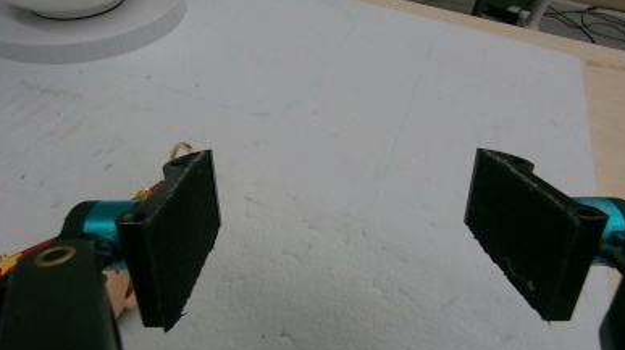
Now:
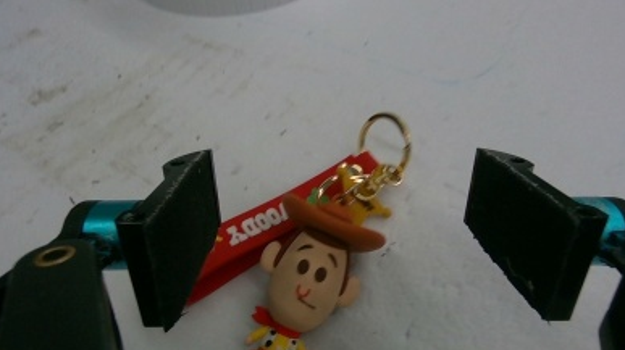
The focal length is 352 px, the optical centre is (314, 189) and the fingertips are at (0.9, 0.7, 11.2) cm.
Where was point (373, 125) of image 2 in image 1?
[177, 152]
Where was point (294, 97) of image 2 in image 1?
[124, 134]
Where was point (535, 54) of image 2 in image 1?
[337, 87]
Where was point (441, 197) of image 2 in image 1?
[241, 209]
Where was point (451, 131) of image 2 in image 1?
[258, 154]
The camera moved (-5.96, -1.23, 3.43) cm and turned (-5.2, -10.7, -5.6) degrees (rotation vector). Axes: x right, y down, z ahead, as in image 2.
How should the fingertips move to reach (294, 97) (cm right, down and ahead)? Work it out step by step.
In image 1: (124, 134)
Lens distortion: small
Without the rotation = (124, 134) rotated by (5.2, 10.7, 5.6) degrees = (206, 92)
Parallax in x = 206 − 294 = -88 px
Pixels from centre = 206 − 314 = -108 px
Depth = (focal length × move right − pixels from centre × move ahead) / parallax = (352 × (-5.96) − (-108) × 3.43) / (-88) = (-2097.92 − (-370.44)) / (-88) = -1727.48 / (-88) = 19.6 cm
Right of the camera = (x − centre x) × depth / focal length = (294 − 314) × 19.6 / 352 = -1.1 cm
Down from the camera = (y − centre y) × depth / focal length = (97 − 189) × 19.6 / 352 = -5.1 cm
From the fingertips = (right, down, depth) − fingertips = (-1.1, -5.1, 19.6) − (0.9, 0.7, 11.2) = (-2.0, -5.8, 8.4) cm
Between the fingers? no
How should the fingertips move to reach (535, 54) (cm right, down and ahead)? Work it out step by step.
In image 1: (337, 87)
Lens distortion: small
Without the rotation = (337, 87) rotated by (5.2, 10.7, 5.6) degrees = (419, 53)
Parallax in x = 419 − 535 = -116 px
Pixels from centre = 419 − 314 = 105 px
Depth = (focal length × move right − pixels from centre × move ahead) / parallax = (352 × (-5.96) − 105 × 3.43) / (-116) = (-2097.92 − 360.15) / (-116) = -2458.07 / (-116) = 21.2 cm
Right of the camera ≈ 13.4 cm
Down from the camera ≈ -8.3 cm
From the fingertips = (right, down, depth) − fingertips = (13.4, -8.3, 21.2) − (0.9, 0.7, 11.2) = (12.5, -9.0, 10.0) cm
Between the fingers? no
